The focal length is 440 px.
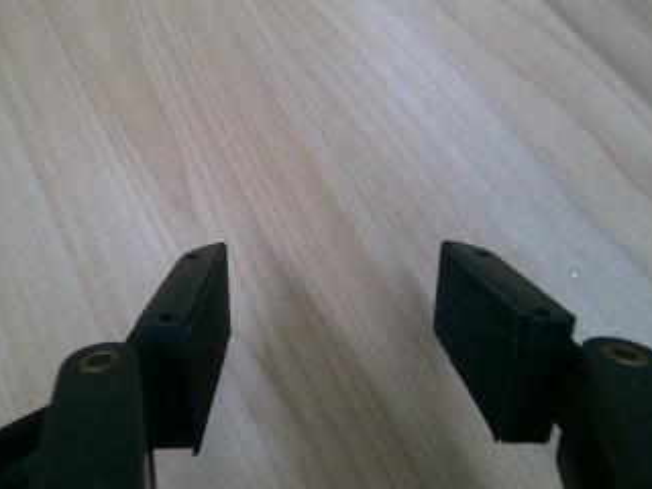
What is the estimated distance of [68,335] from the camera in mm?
122

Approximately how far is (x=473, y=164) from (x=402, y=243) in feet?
0.10

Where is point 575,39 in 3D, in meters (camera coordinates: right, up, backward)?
(0.071, 0.058, -0.130)

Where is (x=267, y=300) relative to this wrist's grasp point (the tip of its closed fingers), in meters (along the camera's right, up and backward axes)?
(-0.017, -0.009, -0.007)

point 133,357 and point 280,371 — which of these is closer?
point 133,357

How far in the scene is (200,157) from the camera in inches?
5.16

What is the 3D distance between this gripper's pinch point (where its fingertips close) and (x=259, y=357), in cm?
3.0

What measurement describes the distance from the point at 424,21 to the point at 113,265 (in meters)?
0.12

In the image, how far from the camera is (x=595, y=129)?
12.3 centimetres

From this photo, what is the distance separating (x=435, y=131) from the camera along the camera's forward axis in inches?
5.00

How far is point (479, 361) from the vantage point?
7.9 centimetres

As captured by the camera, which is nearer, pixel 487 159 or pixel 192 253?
pixel 192 253

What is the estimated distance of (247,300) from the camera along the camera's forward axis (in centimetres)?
12.0

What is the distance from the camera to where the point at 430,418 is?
110 mm

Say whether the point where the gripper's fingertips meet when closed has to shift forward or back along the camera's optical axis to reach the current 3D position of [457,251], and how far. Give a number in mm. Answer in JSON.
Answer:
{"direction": "back", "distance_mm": 25}

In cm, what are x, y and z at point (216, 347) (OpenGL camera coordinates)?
(-2.1, -2.0, -8.6)

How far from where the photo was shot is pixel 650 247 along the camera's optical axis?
0.378ft

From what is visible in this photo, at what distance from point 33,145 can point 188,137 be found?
53 millimetres

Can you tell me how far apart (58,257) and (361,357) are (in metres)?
0.09

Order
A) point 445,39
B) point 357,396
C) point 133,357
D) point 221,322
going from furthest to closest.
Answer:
point 445,39 > point 357,396 > point 221,322 > point 133,357

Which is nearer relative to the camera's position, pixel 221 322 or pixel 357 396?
pixel 221 322

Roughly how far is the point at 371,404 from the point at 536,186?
7.2 cm

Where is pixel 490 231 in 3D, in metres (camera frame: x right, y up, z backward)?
(0.043, 0.003, -0.119)

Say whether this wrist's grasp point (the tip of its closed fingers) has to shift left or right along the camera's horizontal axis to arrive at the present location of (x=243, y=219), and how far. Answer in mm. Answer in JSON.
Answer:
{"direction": "left", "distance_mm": 25}

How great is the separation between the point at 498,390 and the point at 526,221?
60mm

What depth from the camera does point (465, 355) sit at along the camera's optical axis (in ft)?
0.28

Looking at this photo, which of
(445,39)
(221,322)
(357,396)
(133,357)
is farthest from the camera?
(445,39)
